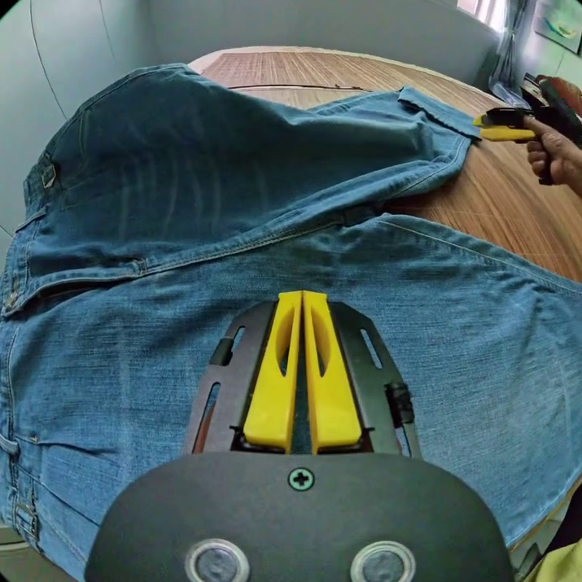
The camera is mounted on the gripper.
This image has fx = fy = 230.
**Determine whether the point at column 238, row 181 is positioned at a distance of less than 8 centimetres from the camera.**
No

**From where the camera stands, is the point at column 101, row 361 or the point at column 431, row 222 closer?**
The point at column 101, row 361

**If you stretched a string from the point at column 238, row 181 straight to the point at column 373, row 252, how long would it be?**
Around 14.5 centimetres

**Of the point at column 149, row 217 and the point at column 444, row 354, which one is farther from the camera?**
The point at column 149, row 217

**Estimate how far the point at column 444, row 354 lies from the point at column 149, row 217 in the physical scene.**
Around 27.6 centimetres

